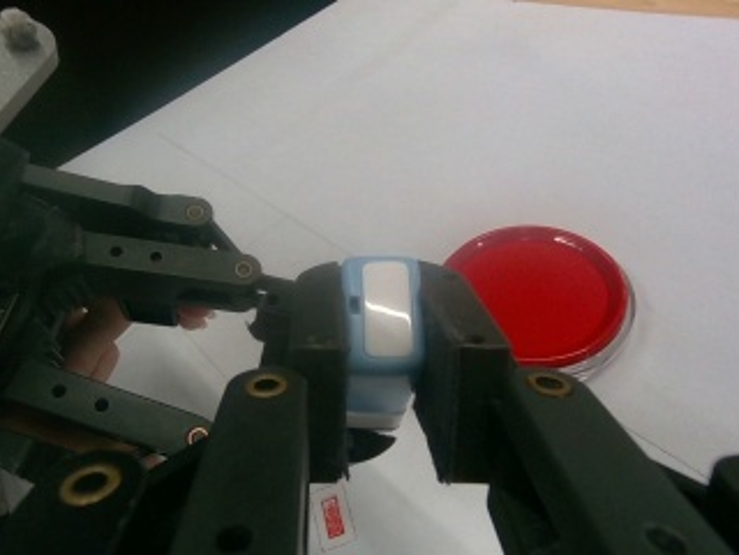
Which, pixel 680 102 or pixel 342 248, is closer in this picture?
pixel 342 248

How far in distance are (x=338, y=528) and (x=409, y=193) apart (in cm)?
18.7

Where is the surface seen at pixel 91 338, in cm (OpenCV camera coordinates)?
(-8.9, 2.0, 15.3)

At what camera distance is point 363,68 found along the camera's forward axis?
41.9cm

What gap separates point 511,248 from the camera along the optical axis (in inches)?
9.24

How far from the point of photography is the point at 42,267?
112 millimetres

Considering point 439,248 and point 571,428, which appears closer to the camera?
point 571,428

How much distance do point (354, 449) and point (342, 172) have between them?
248mm

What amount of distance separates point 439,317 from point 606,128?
0.873 feet

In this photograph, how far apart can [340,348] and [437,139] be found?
277mm

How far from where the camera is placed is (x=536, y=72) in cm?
35.6

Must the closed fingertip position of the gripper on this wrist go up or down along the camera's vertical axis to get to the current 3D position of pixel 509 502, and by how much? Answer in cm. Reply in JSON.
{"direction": "down", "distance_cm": 2.5}

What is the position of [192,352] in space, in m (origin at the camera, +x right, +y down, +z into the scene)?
(-0.091, 0.038, 0.251)

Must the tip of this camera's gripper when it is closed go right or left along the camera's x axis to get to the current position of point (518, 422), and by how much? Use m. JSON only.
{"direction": "right", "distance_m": 0.019}

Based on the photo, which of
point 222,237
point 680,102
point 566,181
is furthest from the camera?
point 680,102

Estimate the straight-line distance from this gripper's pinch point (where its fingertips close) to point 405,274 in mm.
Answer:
20

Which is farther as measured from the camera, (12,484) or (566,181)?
(566,181)

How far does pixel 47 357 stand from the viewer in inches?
4.47

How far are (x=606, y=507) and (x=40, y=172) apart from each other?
138 mm

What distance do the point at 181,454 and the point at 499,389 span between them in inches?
1.80

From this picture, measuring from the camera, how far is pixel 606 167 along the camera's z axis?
277 millimetres

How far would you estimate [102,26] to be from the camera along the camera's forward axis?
19.23 inches

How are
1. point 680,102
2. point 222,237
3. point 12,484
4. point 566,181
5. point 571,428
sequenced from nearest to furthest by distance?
point 571,428, point 222,237, point 12,484, point 566,181, point 680,102

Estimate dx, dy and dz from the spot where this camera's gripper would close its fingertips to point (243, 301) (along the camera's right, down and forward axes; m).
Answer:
(-0.036, 0.001, 0.029)

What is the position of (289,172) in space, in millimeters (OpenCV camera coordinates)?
(-55, -72, 342)

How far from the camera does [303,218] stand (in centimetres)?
30.4

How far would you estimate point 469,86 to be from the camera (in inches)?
14.32
